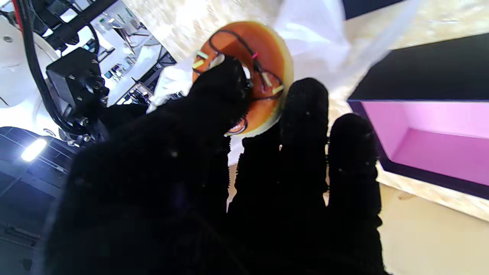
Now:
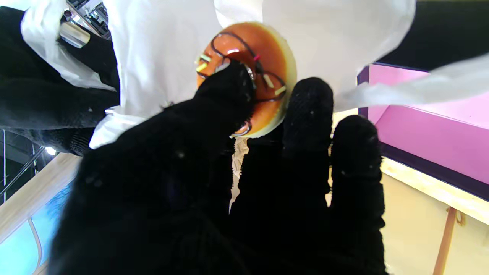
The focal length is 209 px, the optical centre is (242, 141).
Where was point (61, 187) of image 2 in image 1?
hidden
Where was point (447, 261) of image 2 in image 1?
out of view
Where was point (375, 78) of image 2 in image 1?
[373, 110]
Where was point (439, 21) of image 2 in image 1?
[402, 63]
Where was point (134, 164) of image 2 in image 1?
on the gripper
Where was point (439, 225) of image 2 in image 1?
out of view
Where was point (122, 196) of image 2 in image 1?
on the gripper
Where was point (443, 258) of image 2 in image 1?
out of view
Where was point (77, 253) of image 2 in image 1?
on the gripper
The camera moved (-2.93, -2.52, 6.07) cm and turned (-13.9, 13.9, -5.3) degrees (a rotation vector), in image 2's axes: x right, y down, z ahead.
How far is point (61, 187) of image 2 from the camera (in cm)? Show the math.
Match in image 1: hidden, so can't triangulate
Depth ≈ 79.3 cm
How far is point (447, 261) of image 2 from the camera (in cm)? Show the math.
Match in image 1: out of view, so can't triangulate
Depth ≈ 32.4 cm
